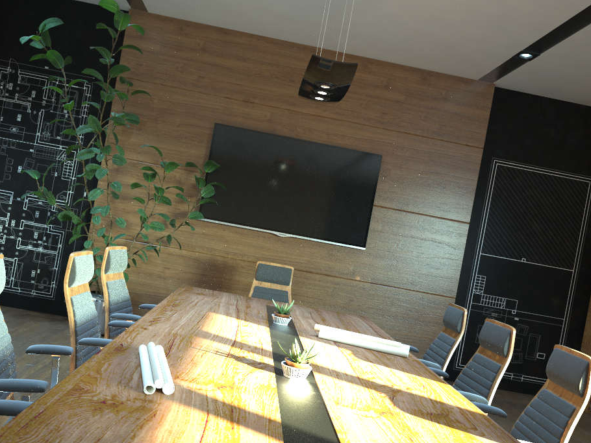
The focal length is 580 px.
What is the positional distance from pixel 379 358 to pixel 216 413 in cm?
176

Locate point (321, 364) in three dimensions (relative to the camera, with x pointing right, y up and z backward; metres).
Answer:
(0.14, -0.77, -3.07)

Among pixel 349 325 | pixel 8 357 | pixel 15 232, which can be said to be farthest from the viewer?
pixel 15 232

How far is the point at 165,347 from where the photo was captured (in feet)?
9.18

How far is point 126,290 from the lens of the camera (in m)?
4.58

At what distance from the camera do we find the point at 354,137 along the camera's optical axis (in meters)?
6.97

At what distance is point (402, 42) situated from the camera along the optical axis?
6.29 m

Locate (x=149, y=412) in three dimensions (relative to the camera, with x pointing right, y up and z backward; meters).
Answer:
(-0.48, -0.63, -1.87)

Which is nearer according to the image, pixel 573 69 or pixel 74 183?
pixel 573 69

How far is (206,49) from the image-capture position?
686 cm

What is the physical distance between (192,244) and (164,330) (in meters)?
3.67

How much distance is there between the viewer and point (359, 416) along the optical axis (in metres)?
2.25

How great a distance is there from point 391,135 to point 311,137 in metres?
0.97

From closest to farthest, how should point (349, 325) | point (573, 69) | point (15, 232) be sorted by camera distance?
1. point (349, 325)
2. point (573, 69)
3. point (15, 232)

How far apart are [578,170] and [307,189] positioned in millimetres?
3455

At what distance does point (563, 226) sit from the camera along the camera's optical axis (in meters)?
7.25

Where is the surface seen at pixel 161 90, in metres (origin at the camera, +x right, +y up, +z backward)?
(-1.58, 1.54, -6.82)

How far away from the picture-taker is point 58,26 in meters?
6.85

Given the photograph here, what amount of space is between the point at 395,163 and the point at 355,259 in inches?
49.8

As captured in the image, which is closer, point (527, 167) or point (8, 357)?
point (8, 357)

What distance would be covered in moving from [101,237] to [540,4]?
5126 mm

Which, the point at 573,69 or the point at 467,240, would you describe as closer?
the point at 573,69

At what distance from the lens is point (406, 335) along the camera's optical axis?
23.0 ft
